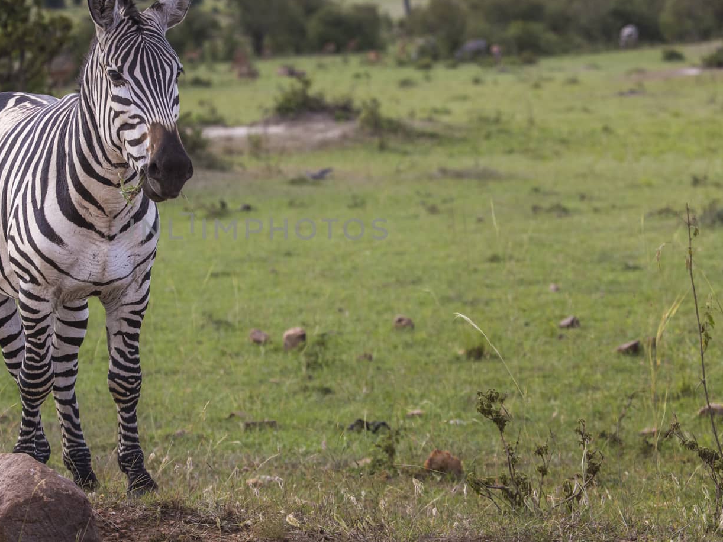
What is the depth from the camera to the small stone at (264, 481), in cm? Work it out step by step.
Edges: (246, 483), (282, 478)
True size across the line of sight ≈ 16.8 cm
Size in the image = √((282 − 246)² + (483 − 478)²) = 36 px
Focal length ≈ 1950 px
Distance from the camera = focal length × true size / size in the image = 1950 × 16.8 / 36 = 910.0 cm
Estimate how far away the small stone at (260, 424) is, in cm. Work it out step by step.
Edges: (242, 426), (277, 424)
True size across the line of sight ≈ 20.5 cm
Size in the image = √((277 − 242)² + (426 − 424)²) = 35 px
Distance from the camera = focal length × true size / size in the image = 1950 × 20.5 / 35 = 1142.1 cm
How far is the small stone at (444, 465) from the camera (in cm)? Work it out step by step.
Edges: (424, 462), (464, 471)
True size across the line of sight ≈ 20.2 cm
Size in the image = √((464 − 424)² + (471 − 462)²) = 41 px
Distance from the camera = focal length × true size / size in the image = 1950 × 20.2 / 41 = 960.7 cm
